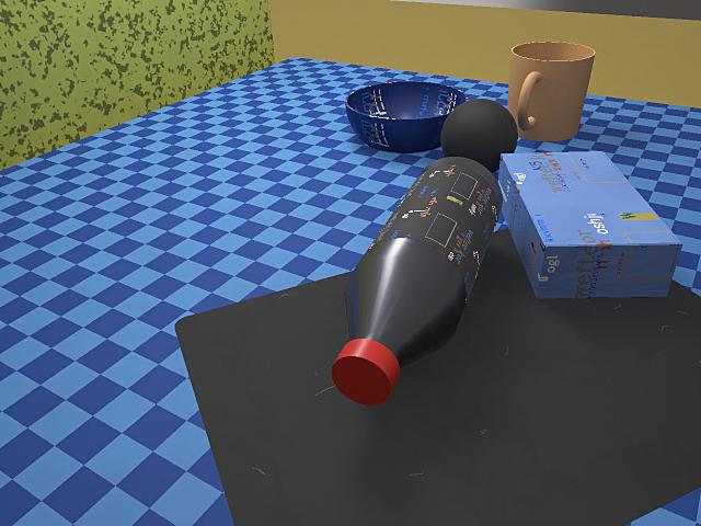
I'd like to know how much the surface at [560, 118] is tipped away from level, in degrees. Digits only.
87

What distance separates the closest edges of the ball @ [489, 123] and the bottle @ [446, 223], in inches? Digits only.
3.4

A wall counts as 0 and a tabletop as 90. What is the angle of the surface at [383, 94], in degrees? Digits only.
11

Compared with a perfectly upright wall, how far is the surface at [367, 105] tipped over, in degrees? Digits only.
20

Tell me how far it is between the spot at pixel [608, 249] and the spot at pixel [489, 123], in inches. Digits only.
7.0

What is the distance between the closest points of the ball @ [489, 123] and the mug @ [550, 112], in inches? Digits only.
1.2

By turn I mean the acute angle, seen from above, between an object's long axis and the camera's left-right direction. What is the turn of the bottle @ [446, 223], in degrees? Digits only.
68

